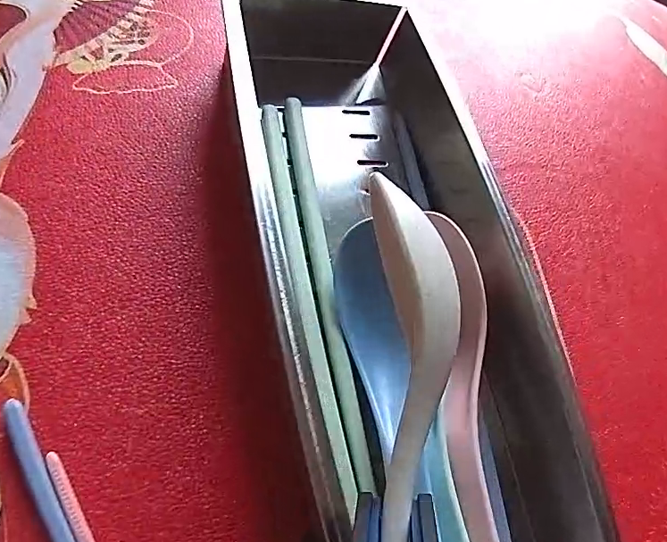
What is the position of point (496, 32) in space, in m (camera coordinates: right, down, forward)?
(0.105, -0.167, 0.341)

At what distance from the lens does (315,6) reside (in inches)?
9.47

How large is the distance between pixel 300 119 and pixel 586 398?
176 mm

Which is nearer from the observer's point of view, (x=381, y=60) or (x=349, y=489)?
(x=349, y=489)

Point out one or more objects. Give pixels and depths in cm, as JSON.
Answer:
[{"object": "red tablecloth", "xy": [664, 328], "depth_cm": 25.4}, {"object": "pink spoon", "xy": [472, 346], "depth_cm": 18.5}, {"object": "white spoon", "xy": [419, 310], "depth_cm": 11.8}, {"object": "blue spoon", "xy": [370, 328], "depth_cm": 19.1}, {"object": "metal tray", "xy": [513, 242], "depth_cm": 19.2}]

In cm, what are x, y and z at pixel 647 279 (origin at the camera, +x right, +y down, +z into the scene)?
(17.1, -0.1, 26.7)

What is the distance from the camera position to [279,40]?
0.253 meters

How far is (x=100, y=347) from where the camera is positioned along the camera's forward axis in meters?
0.174

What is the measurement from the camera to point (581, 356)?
8.96 inches

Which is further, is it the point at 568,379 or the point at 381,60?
the point at 381,60

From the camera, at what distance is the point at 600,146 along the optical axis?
313 mm

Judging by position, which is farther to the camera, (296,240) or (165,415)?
(296,240)

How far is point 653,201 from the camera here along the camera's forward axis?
1.001 ft

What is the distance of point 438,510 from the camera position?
0.512 feet

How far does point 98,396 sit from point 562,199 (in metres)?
0.239

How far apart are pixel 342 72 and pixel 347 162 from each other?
0.061 m

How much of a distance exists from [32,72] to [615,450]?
12.62 inches

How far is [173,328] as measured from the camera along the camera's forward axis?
18.5 cm
